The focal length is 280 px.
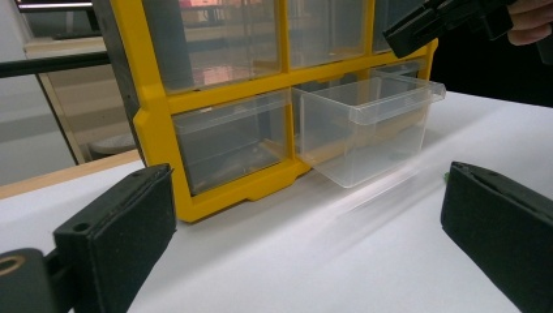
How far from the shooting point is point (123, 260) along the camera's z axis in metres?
0.067

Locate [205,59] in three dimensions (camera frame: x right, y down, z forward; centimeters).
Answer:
(-5.8, -7.9, 23.0)

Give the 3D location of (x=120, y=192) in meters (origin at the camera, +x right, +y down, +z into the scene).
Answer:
(-0.040, 0.009, 0.073)

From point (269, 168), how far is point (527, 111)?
1.504ft

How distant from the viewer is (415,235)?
0.238 meters

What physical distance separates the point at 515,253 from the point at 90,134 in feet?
4.699

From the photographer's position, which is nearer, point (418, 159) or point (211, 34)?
point (211, 34)

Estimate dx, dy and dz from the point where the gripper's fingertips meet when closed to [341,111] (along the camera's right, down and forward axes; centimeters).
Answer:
(4.3, -4.5, 12.0)

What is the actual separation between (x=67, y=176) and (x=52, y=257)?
0.417m

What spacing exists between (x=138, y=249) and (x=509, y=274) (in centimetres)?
9.2

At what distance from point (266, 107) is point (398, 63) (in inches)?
8.14

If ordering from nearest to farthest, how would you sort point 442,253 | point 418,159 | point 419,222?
point 442,253
point 419,222
point 418,159

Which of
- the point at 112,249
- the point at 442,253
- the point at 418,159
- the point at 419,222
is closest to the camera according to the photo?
the point at 112,249

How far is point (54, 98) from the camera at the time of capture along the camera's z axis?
108.2 cm

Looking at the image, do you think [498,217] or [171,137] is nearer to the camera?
[498,217]

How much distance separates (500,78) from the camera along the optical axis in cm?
77.6

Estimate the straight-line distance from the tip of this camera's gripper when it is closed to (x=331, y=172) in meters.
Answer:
0.167

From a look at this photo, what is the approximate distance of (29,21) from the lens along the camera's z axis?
148.6 cm

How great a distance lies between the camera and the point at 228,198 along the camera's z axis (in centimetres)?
27.3

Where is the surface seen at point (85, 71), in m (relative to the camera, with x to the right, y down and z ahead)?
(-0.765, -0.342, 1.122)

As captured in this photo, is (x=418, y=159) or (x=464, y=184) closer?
(x=464, y=184)

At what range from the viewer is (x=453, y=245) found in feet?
0.736

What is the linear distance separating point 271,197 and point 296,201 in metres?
0.027

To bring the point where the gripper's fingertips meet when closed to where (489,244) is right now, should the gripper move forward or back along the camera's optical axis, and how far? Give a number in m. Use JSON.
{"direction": "back", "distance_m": 0.042}

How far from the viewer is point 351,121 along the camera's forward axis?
0.751ft

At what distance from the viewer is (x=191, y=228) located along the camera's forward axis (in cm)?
26.1

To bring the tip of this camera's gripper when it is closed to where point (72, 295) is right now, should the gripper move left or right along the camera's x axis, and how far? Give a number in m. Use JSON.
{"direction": "left", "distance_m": 0.052}
